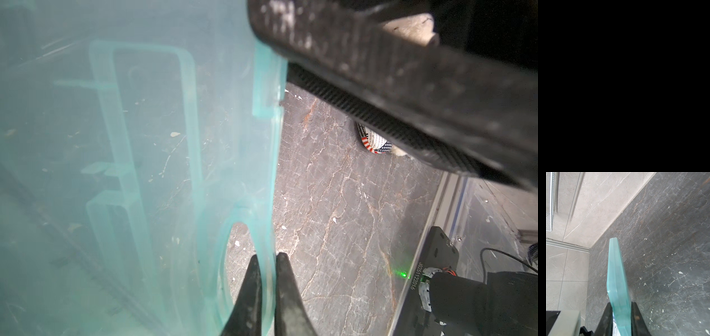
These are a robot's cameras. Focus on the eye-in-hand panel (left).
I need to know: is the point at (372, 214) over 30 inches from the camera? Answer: nope
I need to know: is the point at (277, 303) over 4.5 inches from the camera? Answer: nope
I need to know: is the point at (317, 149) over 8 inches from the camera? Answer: yep
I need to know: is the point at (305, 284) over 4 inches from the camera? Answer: yep
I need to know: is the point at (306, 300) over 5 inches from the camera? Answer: yep
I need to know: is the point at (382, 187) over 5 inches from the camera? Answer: yep
